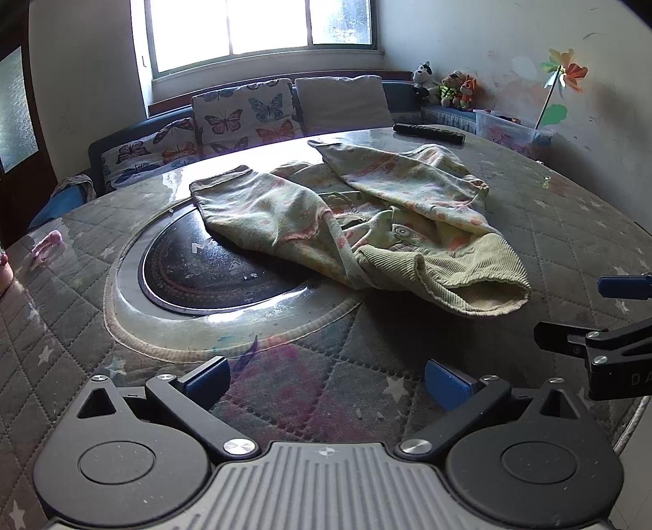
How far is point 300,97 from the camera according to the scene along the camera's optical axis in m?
1.594

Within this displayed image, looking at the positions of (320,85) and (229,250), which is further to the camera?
(320,85)

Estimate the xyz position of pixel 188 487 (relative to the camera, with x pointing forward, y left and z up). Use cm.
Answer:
(4.3, 2.7, -3.8)

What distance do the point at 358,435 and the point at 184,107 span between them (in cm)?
203.0

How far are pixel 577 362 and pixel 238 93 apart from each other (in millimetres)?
1869

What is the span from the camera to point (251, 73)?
78.33 inches

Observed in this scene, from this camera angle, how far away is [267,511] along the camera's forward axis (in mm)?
41

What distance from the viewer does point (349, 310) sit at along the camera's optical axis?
0.215 m

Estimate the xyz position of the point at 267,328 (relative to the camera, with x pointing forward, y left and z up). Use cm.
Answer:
(20.8, 4.3, -2.9)

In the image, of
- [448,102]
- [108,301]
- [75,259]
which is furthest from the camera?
[448,102]

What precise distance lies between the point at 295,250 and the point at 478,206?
0.204 meters

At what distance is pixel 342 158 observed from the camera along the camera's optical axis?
1.286ft

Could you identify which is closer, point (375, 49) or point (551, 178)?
point (551, 178)

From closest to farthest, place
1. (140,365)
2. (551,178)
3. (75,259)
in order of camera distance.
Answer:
(140,365) → (75,259) → (551,178)

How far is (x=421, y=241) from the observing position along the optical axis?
0.835 ft

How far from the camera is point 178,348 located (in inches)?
7.68

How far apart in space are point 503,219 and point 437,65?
2.253 m

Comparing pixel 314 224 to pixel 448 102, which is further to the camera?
pixel 448 102

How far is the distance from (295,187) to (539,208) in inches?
12.77

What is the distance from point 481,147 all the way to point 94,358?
72.3cm

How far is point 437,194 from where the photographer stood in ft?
1.007

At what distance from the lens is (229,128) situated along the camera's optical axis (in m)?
1.498

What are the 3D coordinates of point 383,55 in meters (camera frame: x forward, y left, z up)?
(2.250, -0.521, 2.222)
